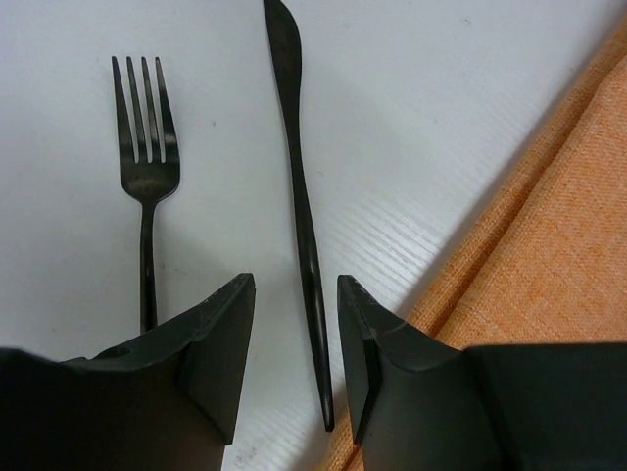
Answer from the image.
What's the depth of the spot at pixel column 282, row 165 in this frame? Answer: 7.1 inches
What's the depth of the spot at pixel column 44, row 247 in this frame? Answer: 6.6 inches
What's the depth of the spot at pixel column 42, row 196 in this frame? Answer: 6.6 inches
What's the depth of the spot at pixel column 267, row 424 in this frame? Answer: 6.9 inches
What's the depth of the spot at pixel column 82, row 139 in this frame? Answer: 6.7 inches
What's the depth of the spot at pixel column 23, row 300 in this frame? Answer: 6.6 inches
